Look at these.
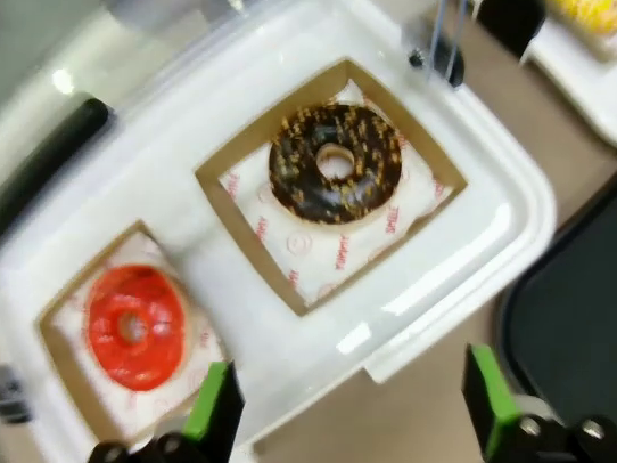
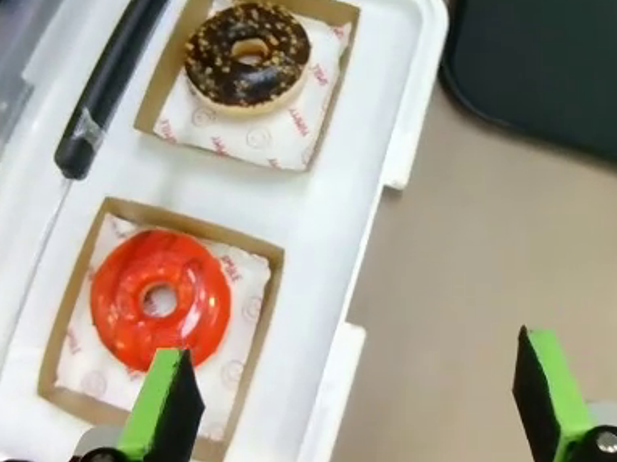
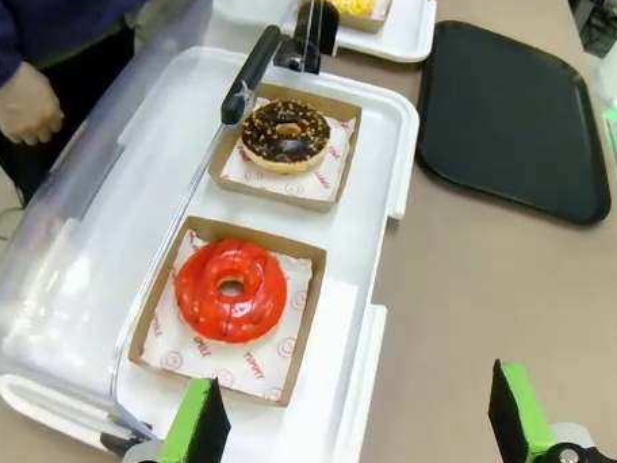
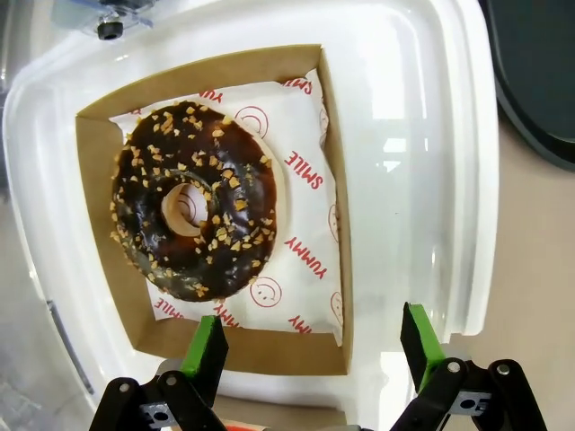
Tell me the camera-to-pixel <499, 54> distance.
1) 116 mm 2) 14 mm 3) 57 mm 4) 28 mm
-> 1
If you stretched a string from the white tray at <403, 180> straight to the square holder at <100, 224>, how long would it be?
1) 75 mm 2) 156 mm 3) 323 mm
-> 2
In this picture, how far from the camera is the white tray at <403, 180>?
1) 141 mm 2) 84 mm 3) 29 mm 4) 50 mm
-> 1
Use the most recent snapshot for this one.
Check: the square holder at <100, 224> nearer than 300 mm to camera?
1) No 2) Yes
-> 2
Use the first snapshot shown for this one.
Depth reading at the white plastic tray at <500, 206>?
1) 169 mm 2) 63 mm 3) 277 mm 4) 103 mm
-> 3
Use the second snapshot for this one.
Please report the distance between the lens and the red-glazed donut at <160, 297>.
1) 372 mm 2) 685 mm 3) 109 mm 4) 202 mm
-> 1
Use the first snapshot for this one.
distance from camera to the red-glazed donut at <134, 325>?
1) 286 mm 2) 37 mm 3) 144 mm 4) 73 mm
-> 1
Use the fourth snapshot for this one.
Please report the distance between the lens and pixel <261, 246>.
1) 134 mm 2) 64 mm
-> 1
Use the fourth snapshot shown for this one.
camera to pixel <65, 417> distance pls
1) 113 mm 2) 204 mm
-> 2
